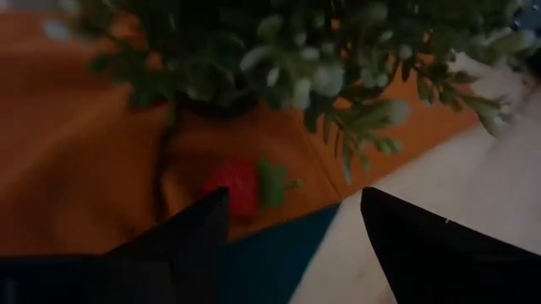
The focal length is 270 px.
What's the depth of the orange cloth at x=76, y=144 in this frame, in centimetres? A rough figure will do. roughly 13 cm
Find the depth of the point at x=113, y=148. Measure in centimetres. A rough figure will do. roughly 13 cm
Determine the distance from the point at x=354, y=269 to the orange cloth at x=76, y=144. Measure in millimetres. roughly 170 mm
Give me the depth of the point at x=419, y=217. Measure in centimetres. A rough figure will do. roughly 8 cm
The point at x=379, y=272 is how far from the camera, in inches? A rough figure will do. roughly 7 in
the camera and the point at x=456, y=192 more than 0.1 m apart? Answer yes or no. yes
